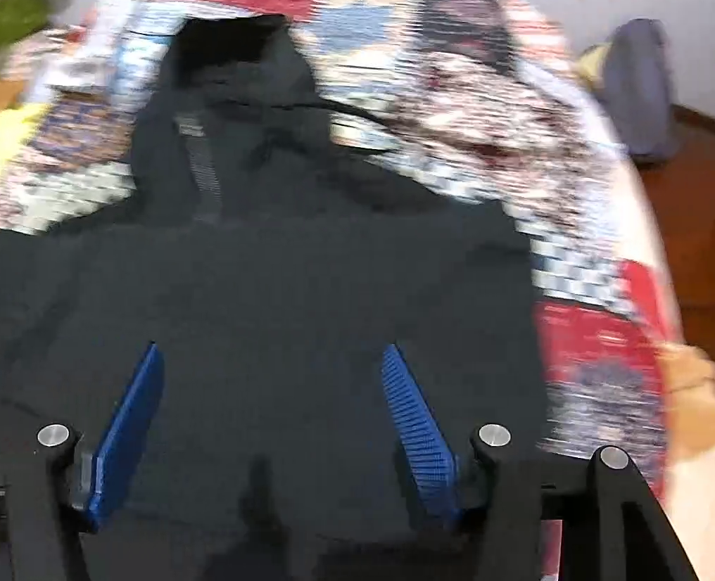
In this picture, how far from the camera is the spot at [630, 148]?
107.5 centimetres, roughly.

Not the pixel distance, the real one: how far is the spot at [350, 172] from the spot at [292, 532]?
Approximately 24.6 centimetres.

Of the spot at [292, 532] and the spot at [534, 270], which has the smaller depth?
The spot at [292, 532], I think.

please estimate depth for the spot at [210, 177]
32.2 centimetres from the camera.

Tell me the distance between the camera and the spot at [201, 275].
About 28.6 centimetres.

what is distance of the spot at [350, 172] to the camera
Roughly 31.6 centimetres from the viewpoint.

